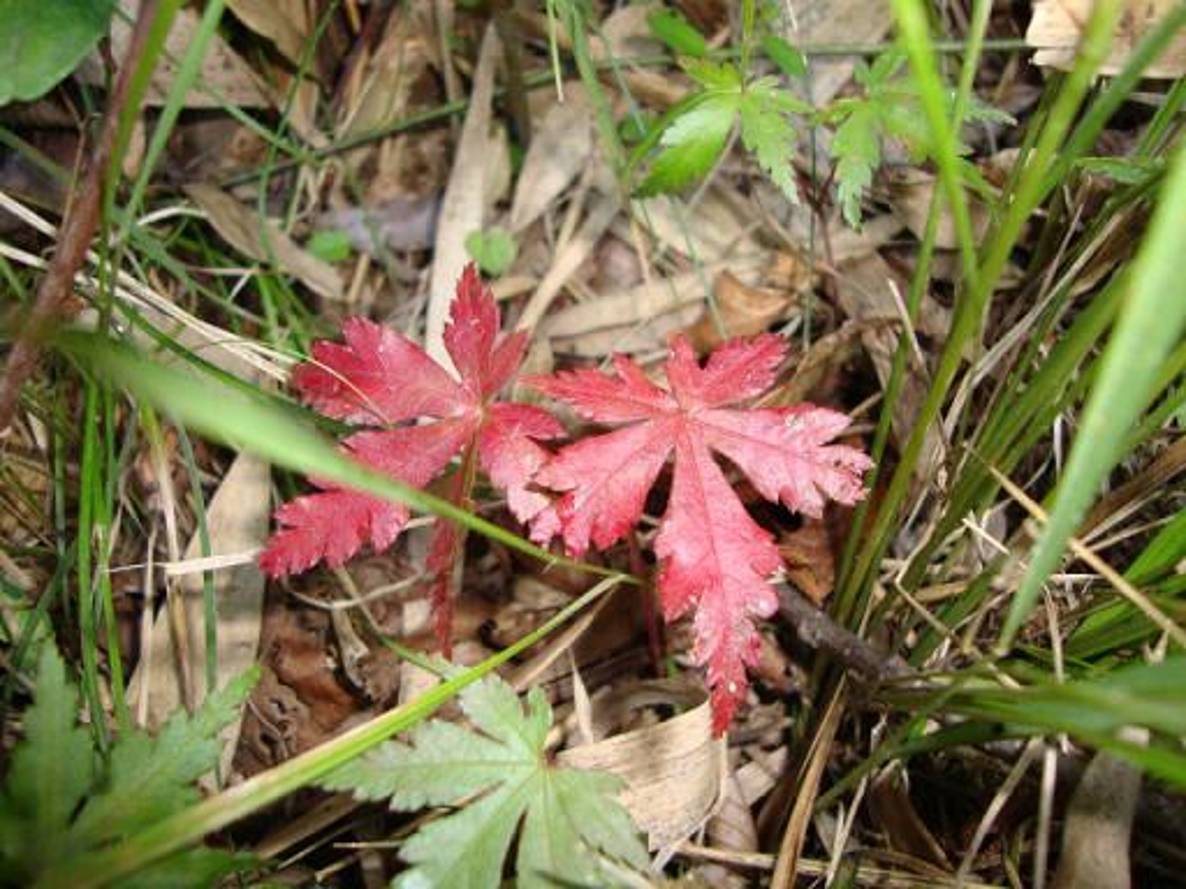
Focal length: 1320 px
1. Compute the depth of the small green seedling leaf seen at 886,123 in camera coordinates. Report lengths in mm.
228 millimeters
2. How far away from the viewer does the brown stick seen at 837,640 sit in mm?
226 millimeters
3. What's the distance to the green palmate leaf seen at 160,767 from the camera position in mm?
198 millimeters
